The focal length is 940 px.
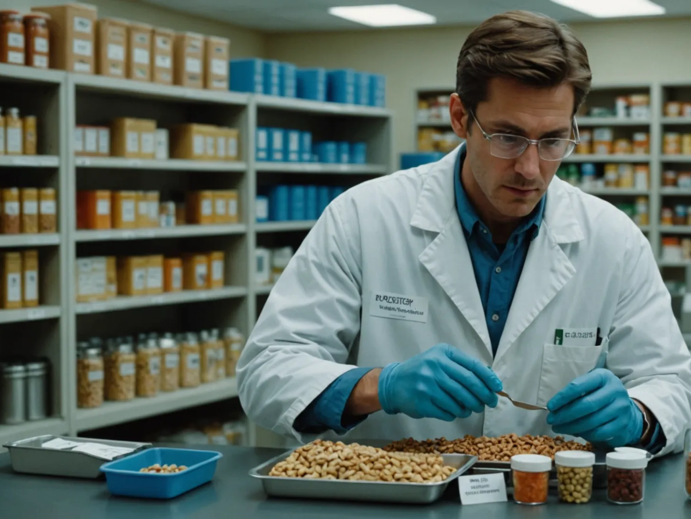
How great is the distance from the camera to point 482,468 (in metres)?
1.54

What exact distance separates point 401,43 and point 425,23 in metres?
0.49

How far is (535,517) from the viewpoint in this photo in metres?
1.40

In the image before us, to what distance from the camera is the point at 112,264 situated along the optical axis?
15.1 ft

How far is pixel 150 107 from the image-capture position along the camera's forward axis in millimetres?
5385

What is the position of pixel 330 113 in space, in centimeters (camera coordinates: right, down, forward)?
(-10, -99, 637)

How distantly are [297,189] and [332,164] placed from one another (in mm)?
393

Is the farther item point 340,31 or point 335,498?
point 340,31

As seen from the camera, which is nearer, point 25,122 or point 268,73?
point 25,122

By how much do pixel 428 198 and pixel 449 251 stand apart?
0.15 m

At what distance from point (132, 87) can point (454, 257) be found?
9.82ft

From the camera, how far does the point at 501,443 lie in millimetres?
1671

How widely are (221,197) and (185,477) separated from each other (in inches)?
148

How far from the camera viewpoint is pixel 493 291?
2.00 metres

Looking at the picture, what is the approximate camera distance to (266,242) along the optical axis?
625 centimetres

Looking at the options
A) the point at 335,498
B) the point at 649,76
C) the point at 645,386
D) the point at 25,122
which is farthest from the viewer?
the point at 649,76

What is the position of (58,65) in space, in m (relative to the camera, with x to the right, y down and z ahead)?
(-1.32, -0.89, 4.32)

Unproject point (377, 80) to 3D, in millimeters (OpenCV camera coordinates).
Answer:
(222, -1238, 6509)

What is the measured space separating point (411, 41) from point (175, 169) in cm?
511

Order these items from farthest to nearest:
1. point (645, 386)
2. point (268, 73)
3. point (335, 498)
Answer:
1. point (268, 73)
2. point (645, 386)
3. point (335, 498)

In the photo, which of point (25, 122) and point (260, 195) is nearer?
point (25, 122)

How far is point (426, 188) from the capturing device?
2.12 metres

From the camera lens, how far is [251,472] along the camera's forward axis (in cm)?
151
